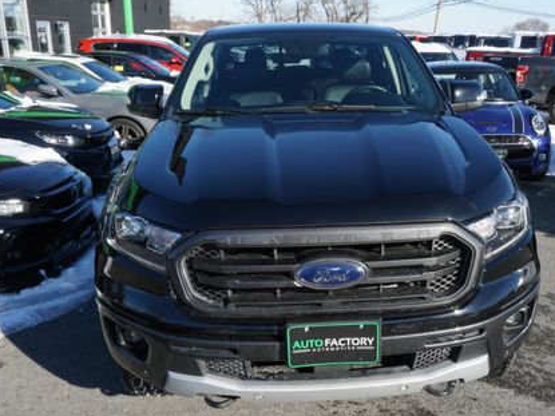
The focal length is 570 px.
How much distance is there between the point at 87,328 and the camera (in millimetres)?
3698

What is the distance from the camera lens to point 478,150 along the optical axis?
8.78 feet

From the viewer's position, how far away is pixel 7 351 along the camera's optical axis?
3486mm

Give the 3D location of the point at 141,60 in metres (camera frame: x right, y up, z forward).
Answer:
(-3.16, 3.44, 13.87)

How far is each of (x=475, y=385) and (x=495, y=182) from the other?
1148 millimetres

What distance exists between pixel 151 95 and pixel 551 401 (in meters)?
3.00

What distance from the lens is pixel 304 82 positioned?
3528 millimetres

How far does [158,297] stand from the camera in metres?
2.21

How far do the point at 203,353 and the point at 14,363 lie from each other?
5.66ft

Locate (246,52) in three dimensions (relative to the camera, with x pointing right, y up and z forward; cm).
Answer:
(-19, 100, 375)

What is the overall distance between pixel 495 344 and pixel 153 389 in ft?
4.86

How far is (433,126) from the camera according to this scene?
115 inches

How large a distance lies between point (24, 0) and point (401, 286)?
19226 mm

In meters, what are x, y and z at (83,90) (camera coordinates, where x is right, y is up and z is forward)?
(-3.03, 1.85, 9.42)

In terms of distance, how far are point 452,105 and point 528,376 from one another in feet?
5.63

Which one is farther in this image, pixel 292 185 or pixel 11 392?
pixel 11 392

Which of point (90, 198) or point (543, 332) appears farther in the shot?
point (90, 198)

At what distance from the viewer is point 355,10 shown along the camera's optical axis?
50.2 metres

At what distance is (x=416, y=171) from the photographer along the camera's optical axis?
236 cm

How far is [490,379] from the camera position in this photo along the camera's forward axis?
110 inches

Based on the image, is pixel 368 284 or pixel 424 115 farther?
pixel 424 115

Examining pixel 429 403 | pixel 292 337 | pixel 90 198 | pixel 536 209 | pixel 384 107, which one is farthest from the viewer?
pixel 536 209

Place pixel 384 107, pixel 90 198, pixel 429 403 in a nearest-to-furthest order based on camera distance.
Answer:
pixel 429 403, pixel 384 107, pixel 90 198
